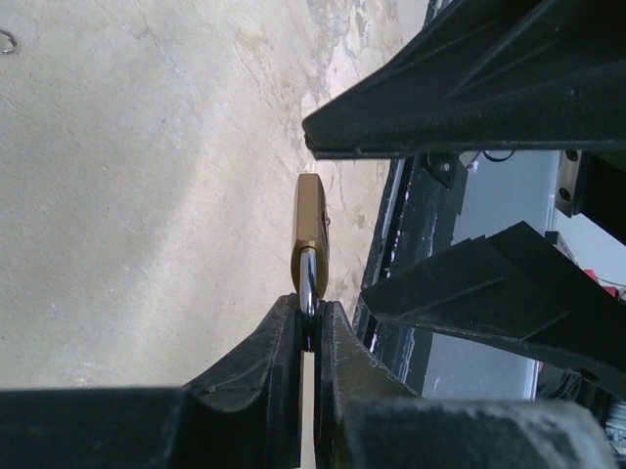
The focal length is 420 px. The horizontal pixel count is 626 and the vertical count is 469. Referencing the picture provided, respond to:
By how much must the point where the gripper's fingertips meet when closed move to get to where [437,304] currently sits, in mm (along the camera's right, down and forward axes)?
(47, 1, 8)

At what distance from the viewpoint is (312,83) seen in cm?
34.5

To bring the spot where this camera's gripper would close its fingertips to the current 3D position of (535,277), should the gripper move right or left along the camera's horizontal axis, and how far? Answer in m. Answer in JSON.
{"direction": "right", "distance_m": 0.082}

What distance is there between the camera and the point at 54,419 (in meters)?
0.033

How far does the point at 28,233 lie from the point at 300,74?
0.721 ft

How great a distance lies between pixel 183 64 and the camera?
0.261 metres

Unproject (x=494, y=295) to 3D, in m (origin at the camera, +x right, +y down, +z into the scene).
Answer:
(0.067, 0.023, 0.152)

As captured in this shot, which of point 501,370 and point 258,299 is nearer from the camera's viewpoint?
point 258,299

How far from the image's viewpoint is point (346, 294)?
0.381 meters

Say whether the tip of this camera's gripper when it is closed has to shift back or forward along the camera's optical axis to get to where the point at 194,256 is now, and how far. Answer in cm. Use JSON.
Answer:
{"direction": "forward", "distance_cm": 12.0}

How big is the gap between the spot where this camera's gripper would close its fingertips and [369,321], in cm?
27.3

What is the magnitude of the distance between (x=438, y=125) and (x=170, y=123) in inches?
7.93

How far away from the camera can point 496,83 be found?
0.312 feet

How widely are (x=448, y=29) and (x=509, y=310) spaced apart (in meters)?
0.095

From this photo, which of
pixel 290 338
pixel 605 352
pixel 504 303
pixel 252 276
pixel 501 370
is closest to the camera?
pixel 290 338

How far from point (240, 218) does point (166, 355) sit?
0.099m

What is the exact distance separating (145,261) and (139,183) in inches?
1.75

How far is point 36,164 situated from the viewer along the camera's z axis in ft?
0.676

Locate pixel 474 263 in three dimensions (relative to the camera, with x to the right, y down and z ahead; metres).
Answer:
(0.064, 0.011, 0.164)

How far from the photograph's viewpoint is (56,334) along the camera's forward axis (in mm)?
212

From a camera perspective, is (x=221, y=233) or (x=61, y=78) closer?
(x=61, y=78)

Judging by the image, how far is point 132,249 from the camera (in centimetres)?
24.0

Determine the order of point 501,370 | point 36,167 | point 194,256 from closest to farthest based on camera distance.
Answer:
point 36,167
point 194,256
point 501,370

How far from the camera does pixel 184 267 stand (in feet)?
0.862

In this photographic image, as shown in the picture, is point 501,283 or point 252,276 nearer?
point 501,283

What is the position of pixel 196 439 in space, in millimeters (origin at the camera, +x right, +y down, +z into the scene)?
(-10, 18, 37)

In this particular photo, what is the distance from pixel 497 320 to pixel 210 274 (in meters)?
0.186
